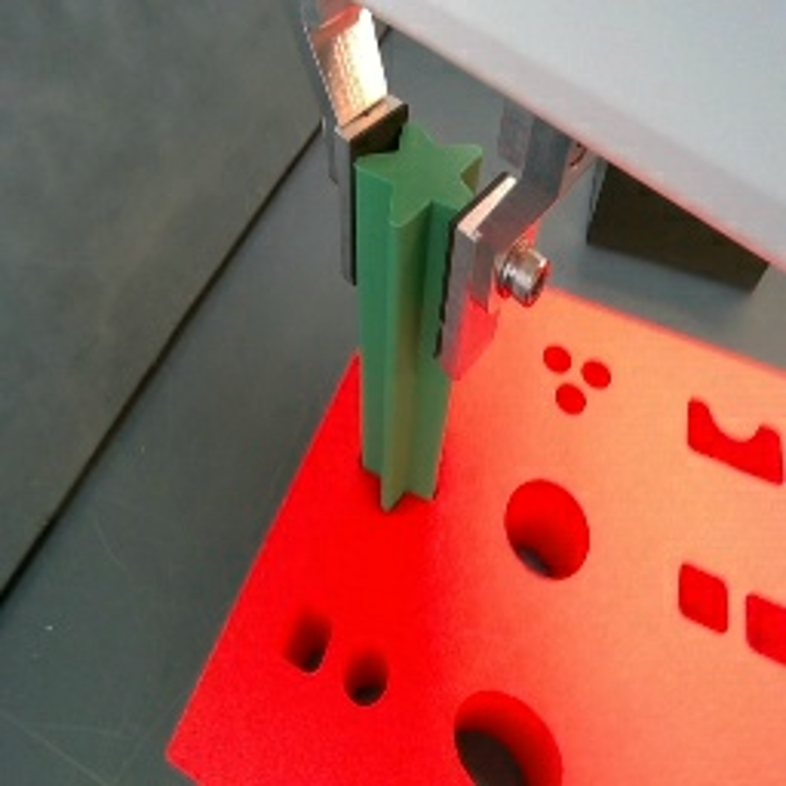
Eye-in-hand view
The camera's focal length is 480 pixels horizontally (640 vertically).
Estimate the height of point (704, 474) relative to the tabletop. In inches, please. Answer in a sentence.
Its height is 1.9 inches.

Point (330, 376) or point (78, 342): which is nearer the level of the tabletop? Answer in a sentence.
It's point (330, 376).

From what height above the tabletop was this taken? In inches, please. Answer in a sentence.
The camera is at 9.3 inches.

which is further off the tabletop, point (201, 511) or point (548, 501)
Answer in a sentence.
It's point (548, 501).

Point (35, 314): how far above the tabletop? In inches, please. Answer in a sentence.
It's 2.2 inches up.

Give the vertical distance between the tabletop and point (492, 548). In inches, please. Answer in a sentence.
It's 1.9 inches up.

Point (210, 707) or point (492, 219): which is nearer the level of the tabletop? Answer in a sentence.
Point (210, 707) is lower.

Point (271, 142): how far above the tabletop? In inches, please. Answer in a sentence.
Its height is 0.8 inches.

